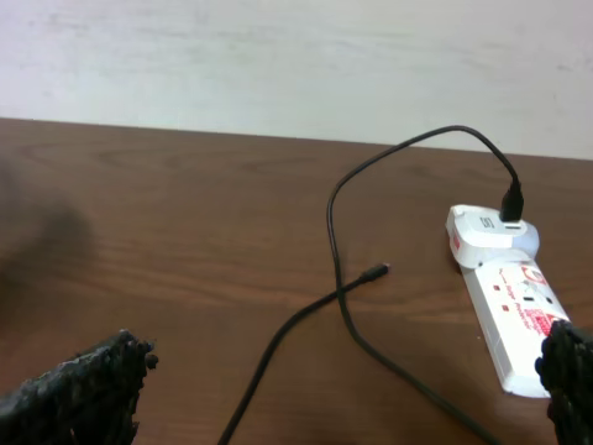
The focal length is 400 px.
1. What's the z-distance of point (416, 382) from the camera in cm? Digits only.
27.5
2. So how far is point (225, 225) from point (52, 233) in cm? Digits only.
17.0
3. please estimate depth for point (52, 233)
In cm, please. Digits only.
42.4
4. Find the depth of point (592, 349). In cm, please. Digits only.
7.2
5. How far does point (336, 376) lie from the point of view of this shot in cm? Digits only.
28.1
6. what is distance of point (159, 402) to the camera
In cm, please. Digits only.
26.9
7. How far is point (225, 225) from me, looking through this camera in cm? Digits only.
43.2
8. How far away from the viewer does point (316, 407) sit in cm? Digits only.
26.3
